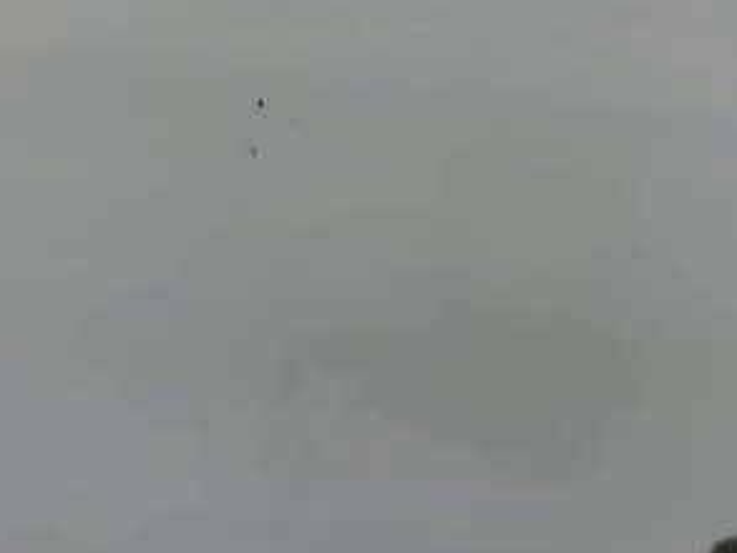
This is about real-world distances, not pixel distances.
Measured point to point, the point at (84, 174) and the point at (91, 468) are 11.1 centimeters apart.
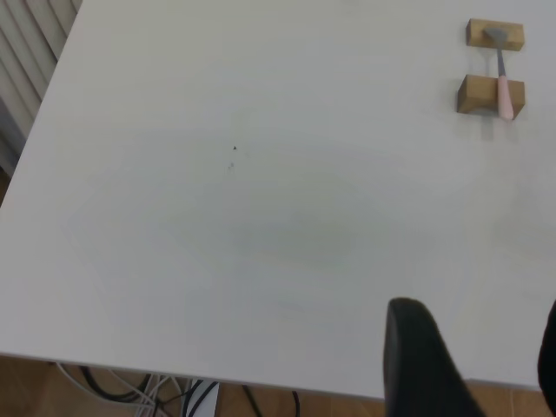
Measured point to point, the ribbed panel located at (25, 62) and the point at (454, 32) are 84.3 centimeters apart.
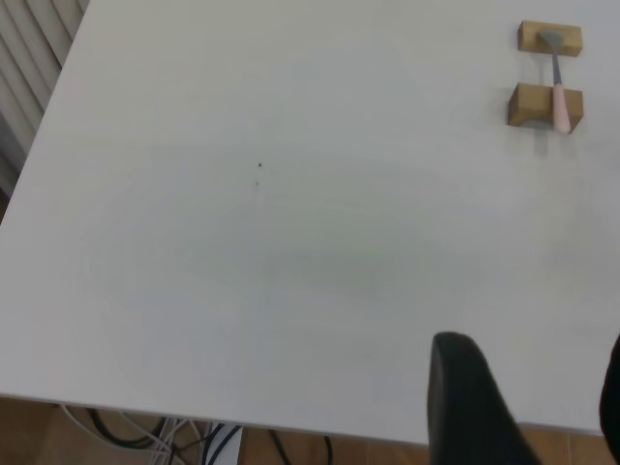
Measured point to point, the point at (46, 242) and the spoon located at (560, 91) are 48.3 centimeters apart.
